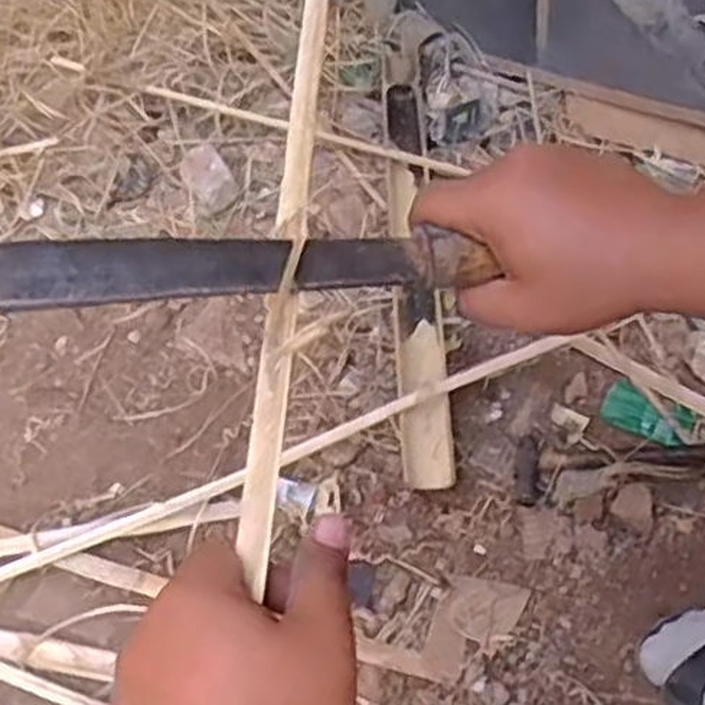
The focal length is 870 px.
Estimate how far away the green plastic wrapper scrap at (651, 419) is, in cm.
96.0
